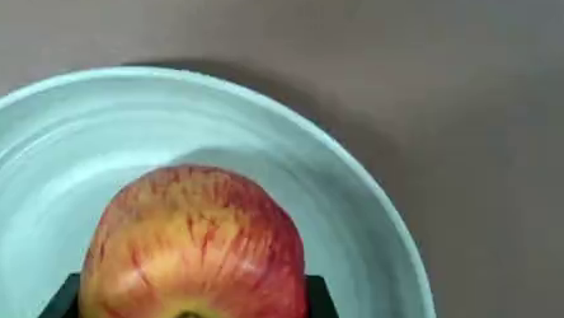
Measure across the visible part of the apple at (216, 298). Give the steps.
True span ≈ 5.8 cm
Edge pixels: (79, 298), (305, 298)
Span in the image = 305 − 79 = 226 px
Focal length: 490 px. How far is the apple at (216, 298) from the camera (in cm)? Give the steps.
Depth = focal length × true span ÷ span in the image = 490 × 5.8 ÷ 226 = 12.6 cm
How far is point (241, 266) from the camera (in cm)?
11.9
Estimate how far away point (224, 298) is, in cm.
11.9
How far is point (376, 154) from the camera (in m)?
0.183
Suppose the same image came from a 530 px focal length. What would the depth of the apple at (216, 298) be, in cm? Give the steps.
Depth = focal length × true span ÷ span in the image = 530 × 5.8 ÷ 226 = 13.6 cm
